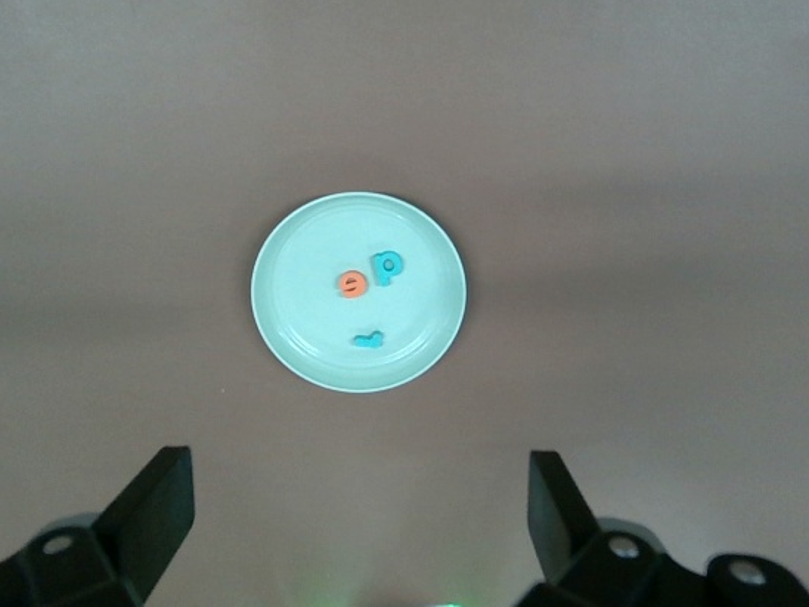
<question>Given the gripper's current pointing direction, how far ahead of the fingertips is the blue plate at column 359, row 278?
(a) 26.8 cm
(b) 38.2 cm
(c) 13.2 cm
(d) 18.8 cm</question>
<answer>b</answer>
<question>Measure the sideways offset of the blue plate from the jaws.
(a) 2.8 cm left
(b) 2.8 cm right</question>
<answer>a</answer>
